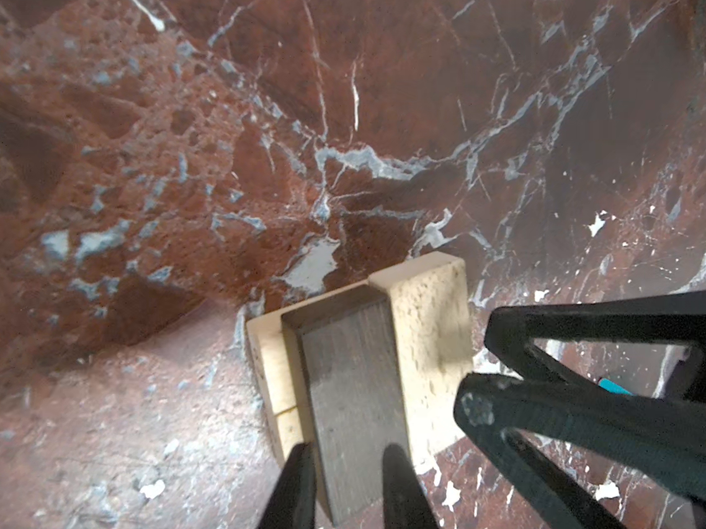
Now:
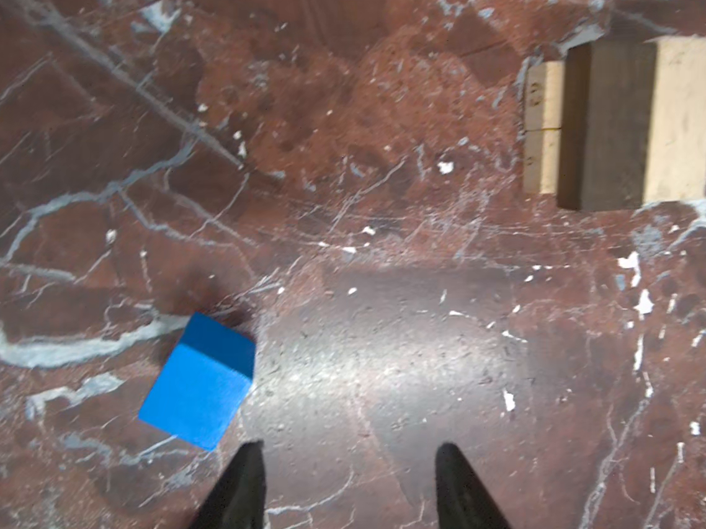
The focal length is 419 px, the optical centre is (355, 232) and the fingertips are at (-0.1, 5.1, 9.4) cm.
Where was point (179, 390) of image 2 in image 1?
out of view
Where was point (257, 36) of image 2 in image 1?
out of view
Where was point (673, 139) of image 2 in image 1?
[431, 390]
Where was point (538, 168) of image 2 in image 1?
[283, 451]
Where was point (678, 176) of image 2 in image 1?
[446, 423]
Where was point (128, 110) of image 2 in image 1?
out of view
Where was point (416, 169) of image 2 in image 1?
[103, 515]
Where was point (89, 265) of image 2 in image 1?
out of view
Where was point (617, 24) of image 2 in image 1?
[354, 227]
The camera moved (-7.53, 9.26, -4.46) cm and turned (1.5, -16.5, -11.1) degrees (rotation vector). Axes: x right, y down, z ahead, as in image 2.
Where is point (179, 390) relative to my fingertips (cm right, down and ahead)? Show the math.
Match in image 1: out of view, so can't triangulate
Estimated depth ≈ 14.6 cm
Right of the camera ≈ -6.1 cm
Down from the camera ≈ 5.1 cm
Offset = (right, down, depth) - fingertips = (-6.1, 5.1, 14.6) - (-0.1, 5.1, 9.4) = (-6.0, 0.0, 5.2) cm
Between the fingers? no
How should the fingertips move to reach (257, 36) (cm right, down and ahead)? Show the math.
Match in image 1: out of view, so can't triangulate
Estimated depth ≈ 16.0 cm
Right of the camera ≈ -3.8 cm
Down from the camera ≈ -7.0 cm
Offset = (right, down, depth) - fingertips = (-3.8, -7.0, 16.0) - (-0.1, 5.1, 9.4) = (-3.7, -12.1, 6.6) cm
Between the fingers? no
